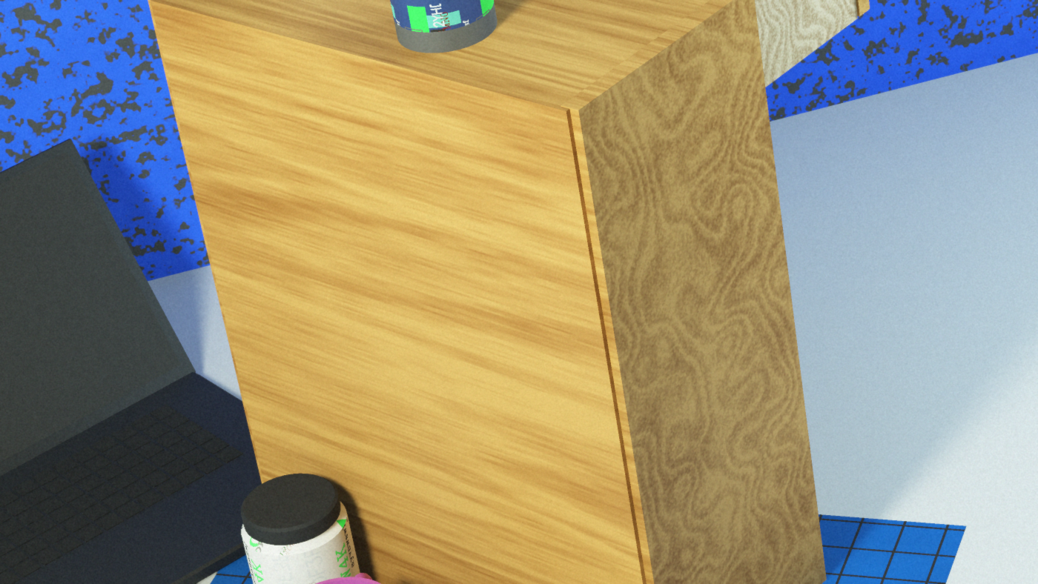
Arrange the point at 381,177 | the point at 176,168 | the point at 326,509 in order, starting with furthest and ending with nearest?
the point at 176,168 → the point at 326,509 → the point at 381,177

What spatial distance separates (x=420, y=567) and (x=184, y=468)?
0.30 m

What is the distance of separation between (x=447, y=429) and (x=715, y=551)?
0.20 metres

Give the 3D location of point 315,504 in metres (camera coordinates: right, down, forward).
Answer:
(-0.144, 0.151, 2.226)

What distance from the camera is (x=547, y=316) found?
200.8 cm

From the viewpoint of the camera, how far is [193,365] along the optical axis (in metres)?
2.63

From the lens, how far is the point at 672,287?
201.5cm

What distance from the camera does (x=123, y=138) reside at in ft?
8.81

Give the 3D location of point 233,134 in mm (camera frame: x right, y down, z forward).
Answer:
(-194, -107, 2135)

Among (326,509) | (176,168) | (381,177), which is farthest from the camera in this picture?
(176,168)

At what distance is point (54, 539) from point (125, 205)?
1.324 feet

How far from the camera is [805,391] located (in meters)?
2.46

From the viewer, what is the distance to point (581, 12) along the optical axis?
2007 mm

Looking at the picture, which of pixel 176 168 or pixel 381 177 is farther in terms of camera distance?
pixel 176 168

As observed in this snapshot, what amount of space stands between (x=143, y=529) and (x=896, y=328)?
0.62m

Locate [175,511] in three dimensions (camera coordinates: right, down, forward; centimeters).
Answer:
(-26.5, 16.9, 242.5)

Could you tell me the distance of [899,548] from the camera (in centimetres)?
226.6

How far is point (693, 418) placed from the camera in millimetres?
2069

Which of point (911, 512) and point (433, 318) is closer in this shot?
point (433, 318)

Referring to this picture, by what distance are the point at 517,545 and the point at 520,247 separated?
259mm

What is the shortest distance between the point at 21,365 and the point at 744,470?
0.68 m

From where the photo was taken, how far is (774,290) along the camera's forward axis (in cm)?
210.6
